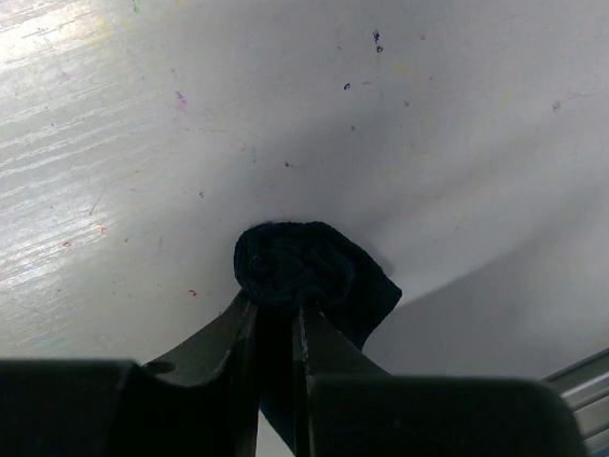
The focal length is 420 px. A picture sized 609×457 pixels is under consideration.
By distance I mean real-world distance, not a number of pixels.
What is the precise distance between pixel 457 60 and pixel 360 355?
0.106 m

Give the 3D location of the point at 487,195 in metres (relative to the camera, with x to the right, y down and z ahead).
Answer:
(0.071, -0.013, 0.164)

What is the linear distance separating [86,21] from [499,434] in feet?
0.425

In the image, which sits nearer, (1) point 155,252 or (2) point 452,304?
(1) point 155,252

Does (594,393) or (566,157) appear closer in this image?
(566,157)

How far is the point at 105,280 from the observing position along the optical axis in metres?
0.139

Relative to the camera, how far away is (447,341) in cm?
18.8

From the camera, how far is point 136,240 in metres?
0.137

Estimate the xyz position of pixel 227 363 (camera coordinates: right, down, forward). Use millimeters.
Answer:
(-14, 25, 76)

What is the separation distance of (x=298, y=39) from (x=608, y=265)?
0.175 metres

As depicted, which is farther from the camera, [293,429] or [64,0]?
[293,429]

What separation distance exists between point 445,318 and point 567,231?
0.064 m

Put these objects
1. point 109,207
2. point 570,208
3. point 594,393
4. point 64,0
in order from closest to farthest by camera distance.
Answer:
1. point 64,0
2. point 109,207
3. point 570,208
4. point 594,393

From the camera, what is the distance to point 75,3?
0.361 ft

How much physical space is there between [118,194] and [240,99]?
0.048 m

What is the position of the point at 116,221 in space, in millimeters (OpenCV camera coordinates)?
(-60, -2, 133)

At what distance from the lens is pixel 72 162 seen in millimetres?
123

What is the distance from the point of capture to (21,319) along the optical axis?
0.137 meters

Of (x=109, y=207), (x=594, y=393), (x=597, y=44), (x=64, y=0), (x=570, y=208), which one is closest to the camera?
(x=64, y=0)

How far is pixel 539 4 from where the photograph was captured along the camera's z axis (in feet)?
0.460

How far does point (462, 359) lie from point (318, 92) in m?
0.139

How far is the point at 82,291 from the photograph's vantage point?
0.139 meters

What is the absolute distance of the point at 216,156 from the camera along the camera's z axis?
0.133 metres
